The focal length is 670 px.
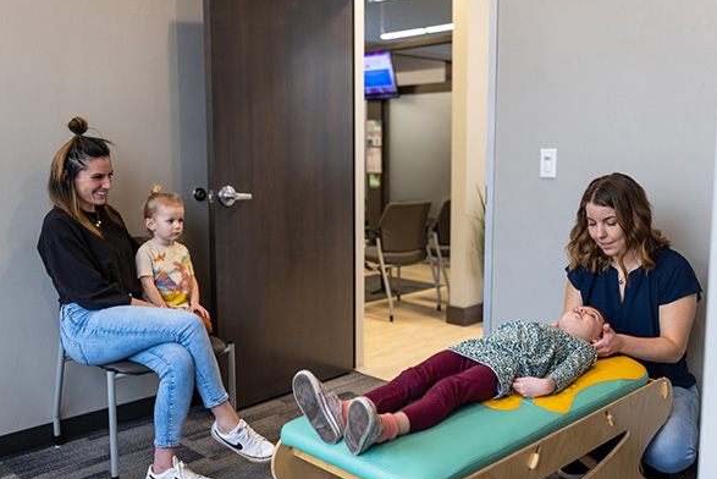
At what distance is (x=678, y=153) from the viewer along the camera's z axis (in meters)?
2.32

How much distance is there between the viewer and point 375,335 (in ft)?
14.3

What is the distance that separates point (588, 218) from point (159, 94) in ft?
6.11

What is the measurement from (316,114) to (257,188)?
0.53 m

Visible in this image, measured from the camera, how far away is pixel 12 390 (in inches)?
101

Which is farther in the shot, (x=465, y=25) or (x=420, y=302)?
(x=420, y=302)

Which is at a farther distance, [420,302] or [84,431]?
[420,302]

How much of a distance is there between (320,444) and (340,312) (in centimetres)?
188

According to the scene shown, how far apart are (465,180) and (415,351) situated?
127 centimetres

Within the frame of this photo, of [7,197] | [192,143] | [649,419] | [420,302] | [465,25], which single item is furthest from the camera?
[420,302]

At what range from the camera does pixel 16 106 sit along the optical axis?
2.49 meters

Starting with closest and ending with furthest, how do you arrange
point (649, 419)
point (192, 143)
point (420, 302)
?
point (649, 419) → point (192, 143) → point (420, 302)

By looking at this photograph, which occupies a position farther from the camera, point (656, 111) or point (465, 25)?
point (465, 25)

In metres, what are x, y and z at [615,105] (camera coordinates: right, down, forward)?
(0.94, -0.49, 2.45)

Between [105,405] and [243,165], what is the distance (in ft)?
3.88

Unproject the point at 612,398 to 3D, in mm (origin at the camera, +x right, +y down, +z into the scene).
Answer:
(732, 460, 1925)

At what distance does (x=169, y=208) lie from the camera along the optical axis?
102 inches

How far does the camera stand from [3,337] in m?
2.52

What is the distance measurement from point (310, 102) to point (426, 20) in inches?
158

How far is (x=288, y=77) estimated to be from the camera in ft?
10.3

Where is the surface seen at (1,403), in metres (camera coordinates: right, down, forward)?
(-1.35, 0.62, 2.53)

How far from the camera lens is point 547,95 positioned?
8.59 ft

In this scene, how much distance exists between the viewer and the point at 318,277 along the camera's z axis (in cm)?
338
